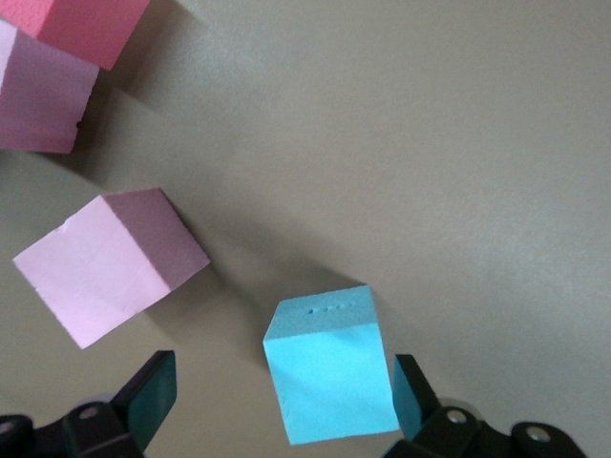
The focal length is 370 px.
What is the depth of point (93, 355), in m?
0.262
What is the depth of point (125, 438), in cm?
8.7
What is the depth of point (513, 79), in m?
0.210
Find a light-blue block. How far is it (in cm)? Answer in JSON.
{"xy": [323, 339], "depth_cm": 18.4}
